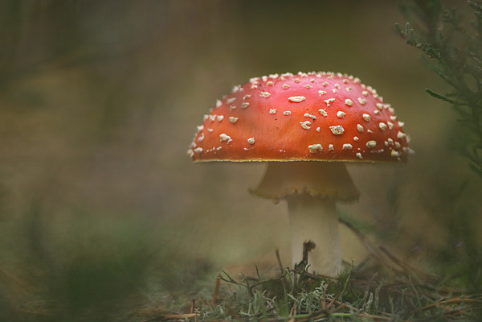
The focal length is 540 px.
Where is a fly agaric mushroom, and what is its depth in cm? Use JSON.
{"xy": [303, 140], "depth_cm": 24.0}
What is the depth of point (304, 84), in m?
0.261
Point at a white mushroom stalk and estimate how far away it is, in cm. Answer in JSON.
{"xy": [311, 208], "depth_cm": 28.2}
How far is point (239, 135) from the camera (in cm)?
24.9
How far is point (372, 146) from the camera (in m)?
0.243
